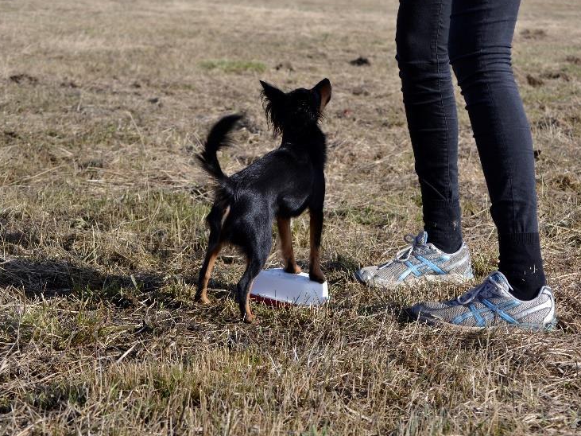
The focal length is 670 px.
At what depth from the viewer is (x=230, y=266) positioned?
361cm

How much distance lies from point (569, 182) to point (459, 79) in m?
2.81

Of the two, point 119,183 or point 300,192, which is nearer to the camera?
point 300,192

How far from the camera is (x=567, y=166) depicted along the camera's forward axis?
546 cm

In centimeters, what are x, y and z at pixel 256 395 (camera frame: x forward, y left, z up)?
(209, 11, -55)

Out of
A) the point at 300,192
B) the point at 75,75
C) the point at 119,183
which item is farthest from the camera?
the point at 75,75

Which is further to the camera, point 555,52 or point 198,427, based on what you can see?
point 555,52

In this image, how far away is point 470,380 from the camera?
218 centimetres

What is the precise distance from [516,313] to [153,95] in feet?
22.9

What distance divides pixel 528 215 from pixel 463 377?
71cm

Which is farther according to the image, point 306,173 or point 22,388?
point 306,173

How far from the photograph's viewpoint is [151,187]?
4.97 meters

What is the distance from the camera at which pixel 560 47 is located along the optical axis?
632 inches

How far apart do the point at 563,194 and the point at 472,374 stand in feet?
9.94

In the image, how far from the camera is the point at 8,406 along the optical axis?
209 centimetres

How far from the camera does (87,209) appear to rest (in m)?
4.32

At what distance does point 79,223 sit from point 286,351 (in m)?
2.14

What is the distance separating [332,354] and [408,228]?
194 cm

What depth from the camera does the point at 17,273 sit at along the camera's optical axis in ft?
10.7

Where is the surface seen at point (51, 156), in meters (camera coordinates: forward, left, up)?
(5.66, 2.02, 0.52)

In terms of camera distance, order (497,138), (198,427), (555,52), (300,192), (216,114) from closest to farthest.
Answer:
(198,427), (497,138), (300,192), (216,114), (555,52)

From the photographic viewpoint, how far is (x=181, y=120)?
7.18m

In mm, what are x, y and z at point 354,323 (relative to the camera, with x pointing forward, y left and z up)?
(2729, -263, -430)
